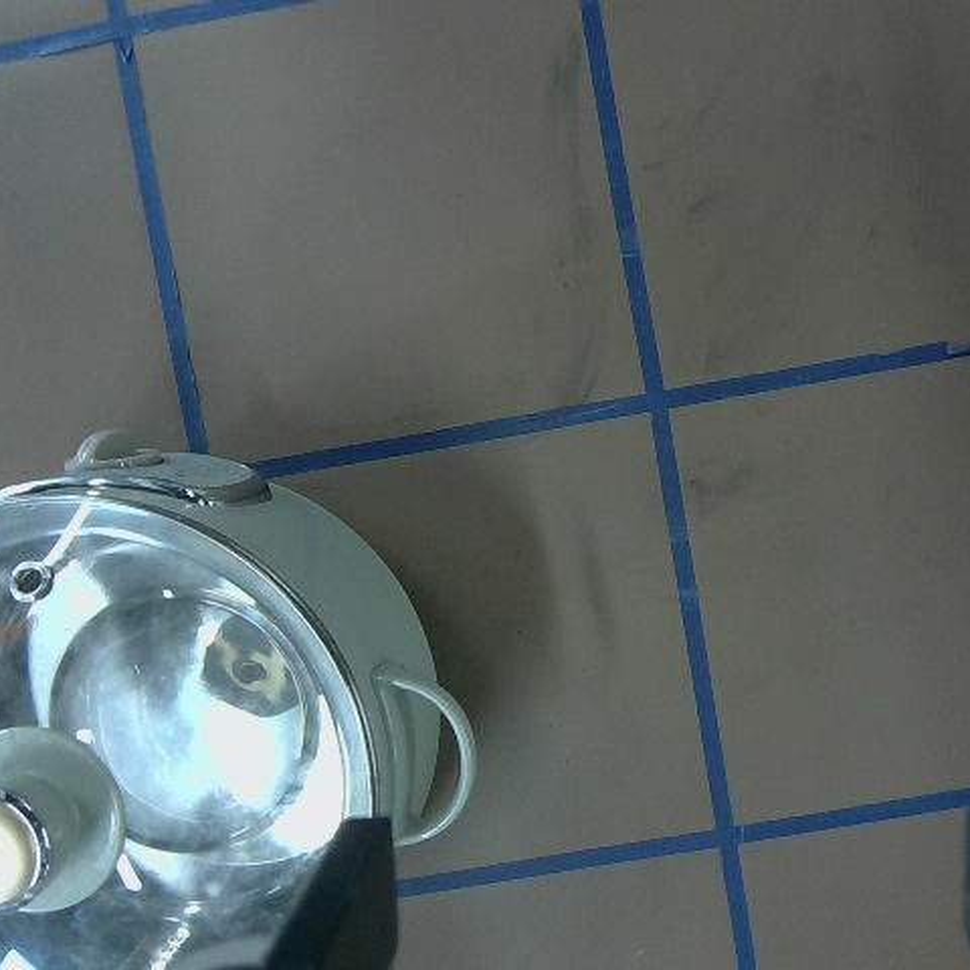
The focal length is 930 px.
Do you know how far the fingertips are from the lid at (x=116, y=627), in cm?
31.9 cm
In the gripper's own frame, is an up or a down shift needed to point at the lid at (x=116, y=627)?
down
